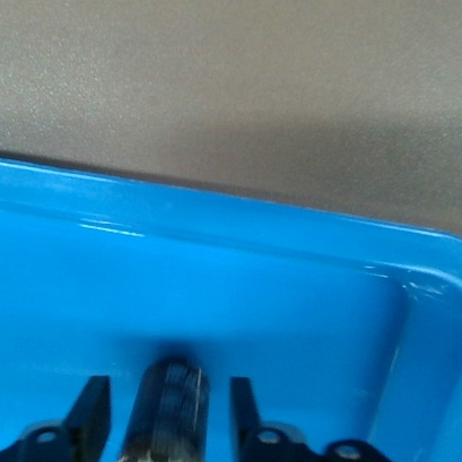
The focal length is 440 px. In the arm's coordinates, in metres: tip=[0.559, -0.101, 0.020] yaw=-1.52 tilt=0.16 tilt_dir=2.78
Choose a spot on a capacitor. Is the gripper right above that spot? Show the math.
Capacitor: at (166, 430)
Going straight down, the gripper lands at: (168, 416)
Gap right in the image ≈ 0.001 m
Gap up in the image ≈ 0.005 m, after correcting for the viewing angle (in raw pixels, the point is below the landing spot)
Image right, in the arm's axes = (cos(yaw), sin(yaw)) = (cos(-1.52), sin(-1.52)) = (0.051, -0.999)
Image up, in the arm's axes = (-sin(yaw), cos(yaw)) = (0.999, 0.051)
Move = gap right × image right + gap up × image up = 0.001 × (0.051, -0.999) + 0.005 × (0.999, 0.051) = (0.005, -0.001) m
Target = tip + move = (0.559, -0.101) + (0.005, -0.001) = (0.564, -0.102) m
Length of the move = √(0.005² + (-0.001)²) = 0.005 m
Lined up (within 0.02 m)? 0.005 < 0.02, so yes
